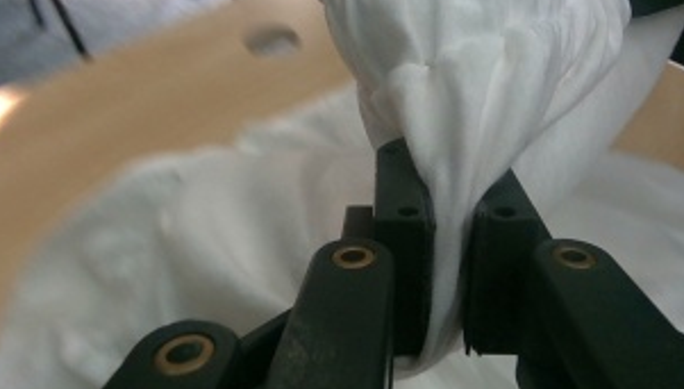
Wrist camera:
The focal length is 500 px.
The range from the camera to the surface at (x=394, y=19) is 105 mm.
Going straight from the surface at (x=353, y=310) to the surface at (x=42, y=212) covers 326 mm.
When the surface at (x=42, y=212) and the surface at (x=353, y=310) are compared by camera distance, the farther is the surface at (x=42, y=212).
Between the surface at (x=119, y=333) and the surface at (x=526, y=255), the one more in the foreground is the surface at (x=526, y=255).
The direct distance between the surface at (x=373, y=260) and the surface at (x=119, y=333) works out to 236 mm.
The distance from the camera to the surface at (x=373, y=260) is 74 mm.
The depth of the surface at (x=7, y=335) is 281 mm.
